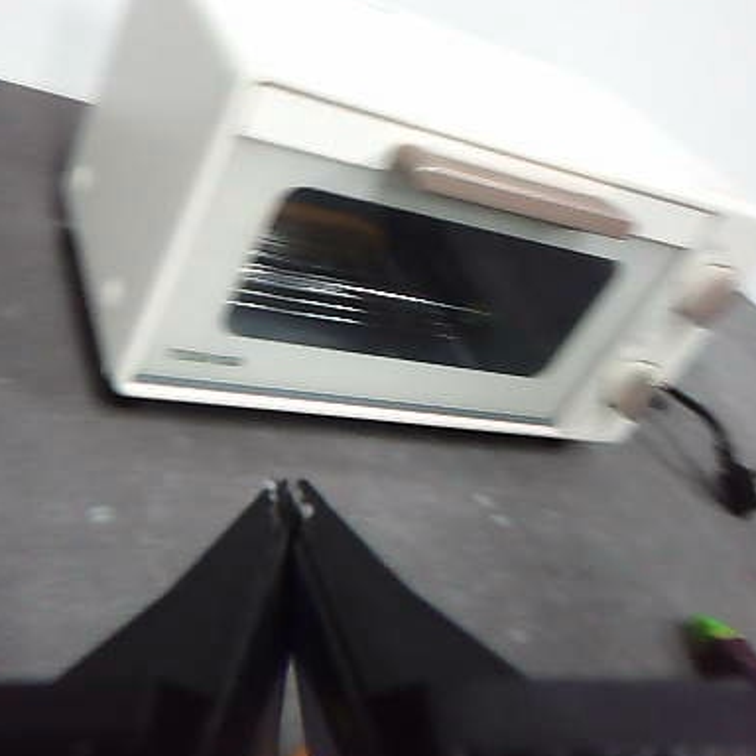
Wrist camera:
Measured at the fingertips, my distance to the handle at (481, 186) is 0.303 meters.
